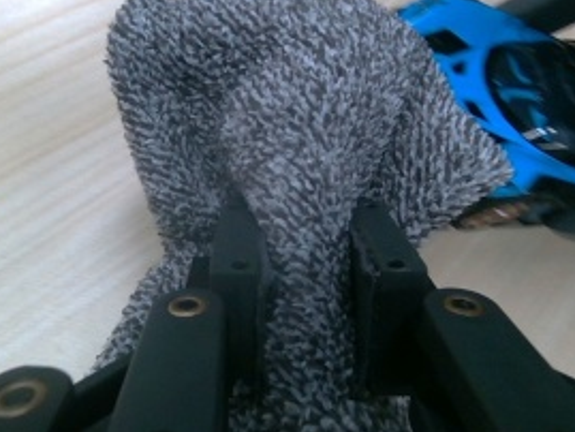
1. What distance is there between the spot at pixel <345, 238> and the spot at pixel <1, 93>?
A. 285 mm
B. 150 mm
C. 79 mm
B
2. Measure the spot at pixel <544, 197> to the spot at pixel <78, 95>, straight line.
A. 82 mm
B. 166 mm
B
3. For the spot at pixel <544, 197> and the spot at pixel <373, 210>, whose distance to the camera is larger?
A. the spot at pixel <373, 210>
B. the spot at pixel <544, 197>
B
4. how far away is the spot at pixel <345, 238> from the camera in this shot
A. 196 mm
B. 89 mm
B
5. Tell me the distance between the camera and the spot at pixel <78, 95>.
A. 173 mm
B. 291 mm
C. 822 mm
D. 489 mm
A
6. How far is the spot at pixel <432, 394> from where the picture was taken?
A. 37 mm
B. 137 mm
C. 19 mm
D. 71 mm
D
